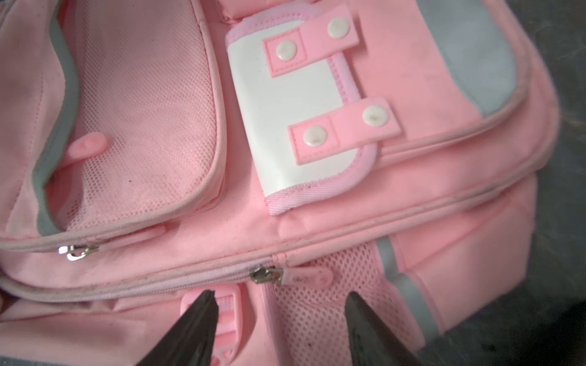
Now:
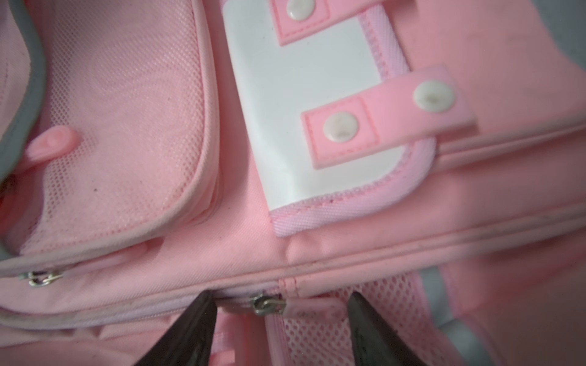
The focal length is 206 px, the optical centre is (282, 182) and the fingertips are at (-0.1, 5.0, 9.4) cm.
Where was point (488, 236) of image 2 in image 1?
[421, 212]
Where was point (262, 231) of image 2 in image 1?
[259, 212]
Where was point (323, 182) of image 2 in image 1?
[303, 174]
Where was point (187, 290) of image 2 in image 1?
[195, 267]
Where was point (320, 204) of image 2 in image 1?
[302, 189]
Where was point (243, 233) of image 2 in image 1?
[245, 214]
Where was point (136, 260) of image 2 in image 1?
[157, 238]
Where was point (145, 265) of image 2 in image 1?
[164, 243]
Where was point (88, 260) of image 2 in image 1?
[122, 236]
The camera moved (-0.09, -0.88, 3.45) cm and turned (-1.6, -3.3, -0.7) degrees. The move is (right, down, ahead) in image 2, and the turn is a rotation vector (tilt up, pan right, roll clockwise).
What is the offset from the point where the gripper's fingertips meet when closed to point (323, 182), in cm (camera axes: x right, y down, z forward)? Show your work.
In image 1: (303, 174)
Lens distortion: small, but non-square pixels can throw off triangulation
Depth by eye ≈ 7.9 cm
Right of the camera = (x − centre x) × depth ÷ focal length = (323 − 282) × 7.9 ÷ 206 = 1.6 cm
Down from the camera = (y − centre y) × depth ÷ focal length = (182 − 182) × 7.9 ÷ 206 = 0.0 cm
Offset = (right, down, depth) − fingertips = (1.6, 0.0, 7.9) − (-0.1, 5.0, 9.4) = (1.7, -5.0, -1.5) cm
Would closing now pinch that exact spot? no
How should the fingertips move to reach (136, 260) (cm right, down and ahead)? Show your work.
In image 1: (157, 238)
Lens distortion: small
Corrected for the turn = (157, 238) rotated by (1.6, 3.3, 0.7) degrees = (173, 229)
Disparity in x = 173 − 136 = 37 px
Pixels from centre = 173 − 282 = -109 px
Depth = (focal length × move right − pixels from centre × move ahead) ÷ disparity = (206 × (-0.09) − (-109) × 3.45) ÷ 37 = (-18.54 − (-376.05)) ÷ 37 = 357.51 ÷ 37 = 9.7 cm
Right of the camera ≈ -6.9 cm
Down from the camera ≈ 3.4 cm
Offset = (right, down, depth) − fingertips = (-6.9, 3.4, 9.7) − (-0.1, 5.0, 9.4) = (-6.8, -1.6, 0.3) cm
Would closing now pinch that exact spot? no
